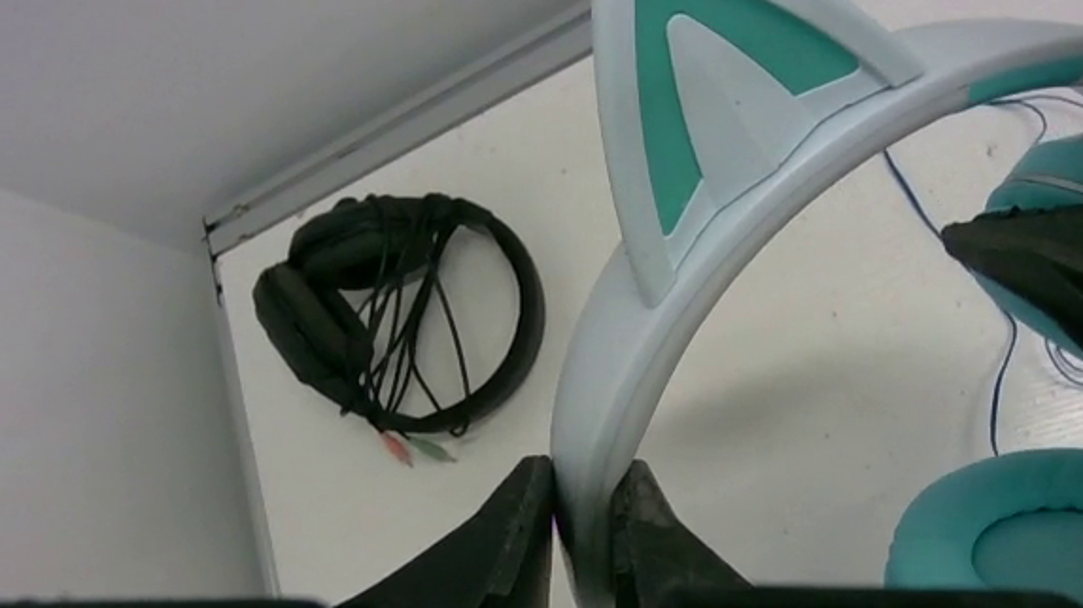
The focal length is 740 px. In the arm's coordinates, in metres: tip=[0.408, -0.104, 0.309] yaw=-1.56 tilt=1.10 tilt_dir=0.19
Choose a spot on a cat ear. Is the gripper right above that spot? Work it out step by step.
Cat ear: at (728, 55)
Where the gripper would land: (775, 510)
Gap right in the picture: about 0.041 m (as if seen from straight overhead; perspective puts the point's pixel left of the landing spot)
Gap up in the picture: about 0.055 m
Picture right, in the arm's axes = (cos(yaw), sin(yaw)) = (cos(-1.56), sin(-1.56)) = (0.011, -1.000)
Picture up, in the arm's axes = (-sin(yaw), cos(yaw)) = (1.000, 0.011)
Move = gap right * picture right + gap up * picture up = 0.041 * (0.011, -1.000) + 0.055 * (1.000, 0.011) = (0.055, -0.040) m
Target = tip + move = (0.408, -0.104) + (0.055, -0.040) = (0.463, -0.144) m
Distance to move = sqrt(0.055^2 + (-0.040)^2) = 0.068 m
Lined up (within 0.02 m)? 0.068 >= 0.02, so no
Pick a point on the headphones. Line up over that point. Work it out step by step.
Headphones: at (375, 244)
Where the gripper would land: (775, 510)
Gap right in the picture: about -0.232 m
Gap up in the picture: about 0.168 m
Picture right, in the arm's axes = (cos(yaw), sin(yaw)) = (cos(-1.56), sin(-1.56)) = (0.011, -1.000)
Picture up, in the arm's axes = (-sin(yaw), cos(yaw)) = (1.000, 0.011)
Move = gap right * picture right + gap up * picture up = -0.232 * (0.011, -1.000) + 0.168 * (1.000, 0.011) = (0.165, 0.234) m
Target = tip + move = (0.408, -0.104) + (0.165, 0.234) = (0.573, 0.130) m
Distance to move = sqrt(0.165^2 + 0.234^2) = 0.286 m
Lined up already (within 0.02 m)? 0.286 >= 0.02, so no
